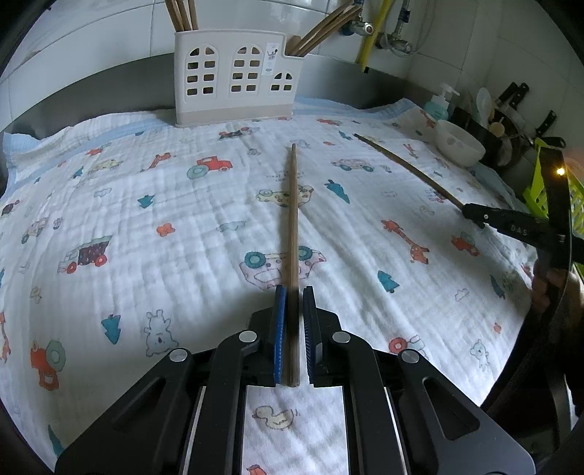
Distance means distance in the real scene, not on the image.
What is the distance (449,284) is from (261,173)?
195 millimetres

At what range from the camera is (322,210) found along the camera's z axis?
181 mm

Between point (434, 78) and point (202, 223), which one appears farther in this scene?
point (434, 78)

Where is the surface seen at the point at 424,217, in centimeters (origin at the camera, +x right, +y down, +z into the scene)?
(13.5, -2.0, 20.5)

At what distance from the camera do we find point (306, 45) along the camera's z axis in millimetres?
240

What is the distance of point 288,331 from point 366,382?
0.06 metres

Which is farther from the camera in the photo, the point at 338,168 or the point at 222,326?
the point at 338,168

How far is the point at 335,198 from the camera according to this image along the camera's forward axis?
0.635 ft

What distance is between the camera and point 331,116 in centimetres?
37.8

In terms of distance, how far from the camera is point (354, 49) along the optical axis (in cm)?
37.4

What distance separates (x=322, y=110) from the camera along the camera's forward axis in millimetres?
396

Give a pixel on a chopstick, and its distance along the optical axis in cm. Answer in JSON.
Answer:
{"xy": [292, 219], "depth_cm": 16.6}

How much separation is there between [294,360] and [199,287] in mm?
68

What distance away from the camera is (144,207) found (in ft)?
0.50

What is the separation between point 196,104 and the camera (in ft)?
0.82

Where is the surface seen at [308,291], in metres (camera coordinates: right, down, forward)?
(0.007, 0.029, 0.116)

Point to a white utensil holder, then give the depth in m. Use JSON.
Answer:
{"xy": [233, 78], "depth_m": 0.241}

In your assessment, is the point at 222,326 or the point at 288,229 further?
the point at 288,229

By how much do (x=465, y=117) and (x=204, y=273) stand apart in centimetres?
65.6
